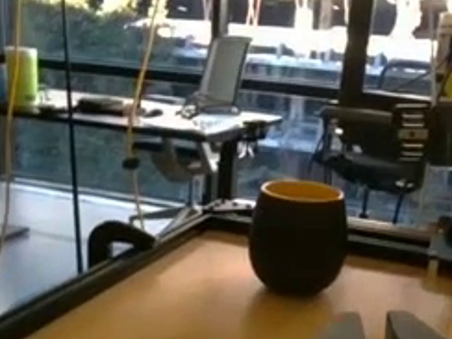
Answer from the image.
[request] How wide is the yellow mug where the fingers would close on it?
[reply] 0.101 m
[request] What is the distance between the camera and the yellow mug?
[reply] 0.597 m
